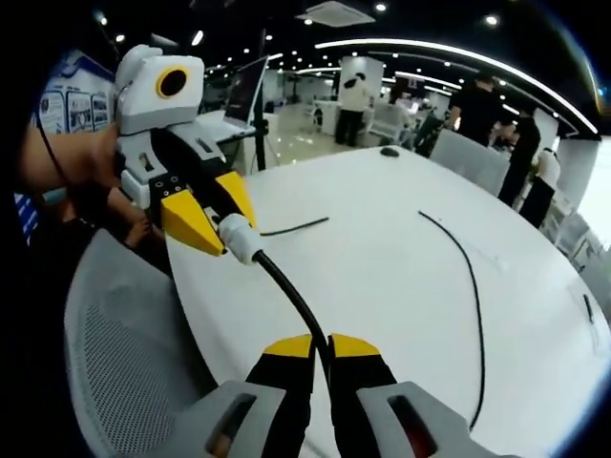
1. How wide is the gland, for grasping purposes? No need to be exact.
2cm.
2. What's the distance to the gland from the camera position? No need to be exact.
11cm.
